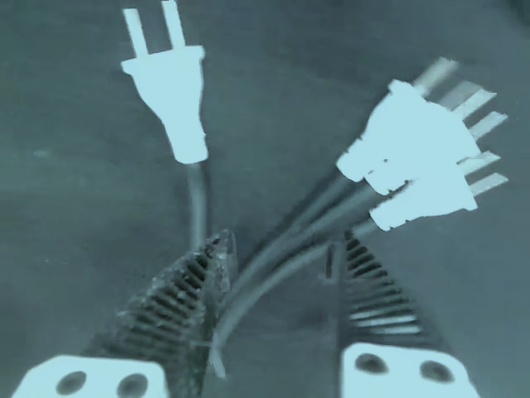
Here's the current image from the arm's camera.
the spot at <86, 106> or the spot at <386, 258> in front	The spot at <86, 106>.
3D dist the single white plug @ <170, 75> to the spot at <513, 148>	14.9 cm.
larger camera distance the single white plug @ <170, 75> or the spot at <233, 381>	The spot at <233, 381>.
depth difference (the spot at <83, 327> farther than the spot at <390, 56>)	4.0 cm.
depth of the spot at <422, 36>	13.8 cm.
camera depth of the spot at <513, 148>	16.7 cm.
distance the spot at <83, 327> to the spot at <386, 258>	15.1 cm.
